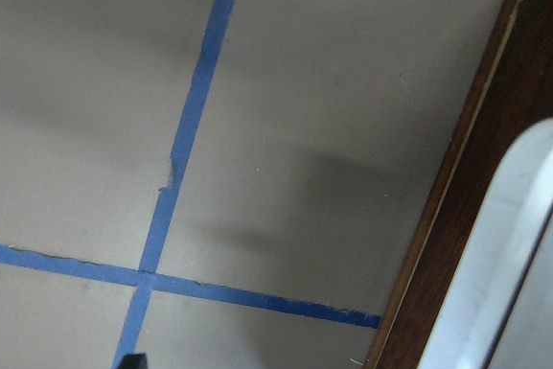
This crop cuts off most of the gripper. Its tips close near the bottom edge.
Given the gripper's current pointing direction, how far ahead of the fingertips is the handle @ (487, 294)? 3.3 cm
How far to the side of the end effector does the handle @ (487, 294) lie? 9.2 cm to the right
